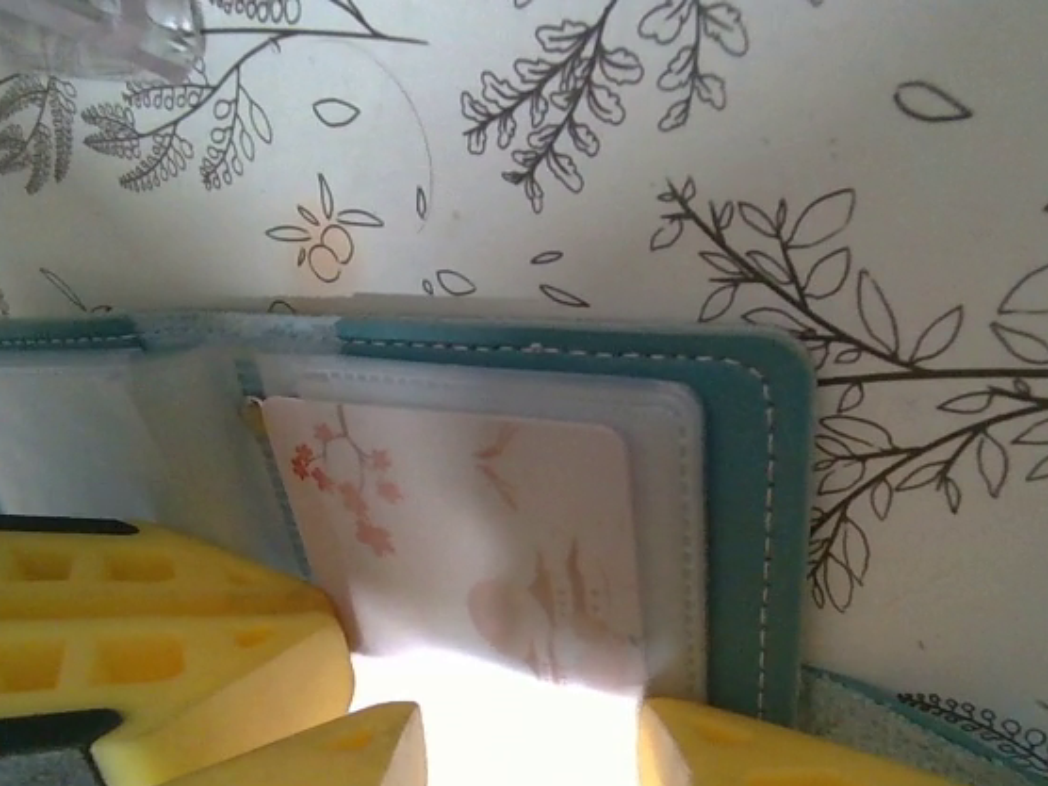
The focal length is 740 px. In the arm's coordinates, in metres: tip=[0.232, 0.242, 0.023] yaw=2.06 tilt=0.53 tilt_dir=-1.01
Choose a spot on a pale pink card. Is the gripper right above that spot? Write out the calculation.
Pale pink card: pixel (485, 528)
Where the gripper would land: (561, 697)
Gap right in the image ≈ -0.011 m
Gap up in the image ≈ 0.025 m
Image right, in the arm's axes = (cos(yaw), sin(yaw)) = (cos(2.06), sin(2.06)) = (-0.470, 0.883)
Image up, in the arm's axes = (-sin(yaw), cos(yaw)) = (-0.883, -0.470)
Move = gap right × image right + gap up × image up = -0.011 × (-0.470, 0.883) + 0.025 × (-0.883, -0.470) = (-0.017, -0.021) m
New position = tip + move = (0.232, 0.242) + (-0.017, -0.021) = (0.215, 0.221) m
Distance to move = √((-0.017)² + (-0.021)²) = 0.027 m
Lined up (within 0.02 m)? 0.027 ≥ 0.02, so no
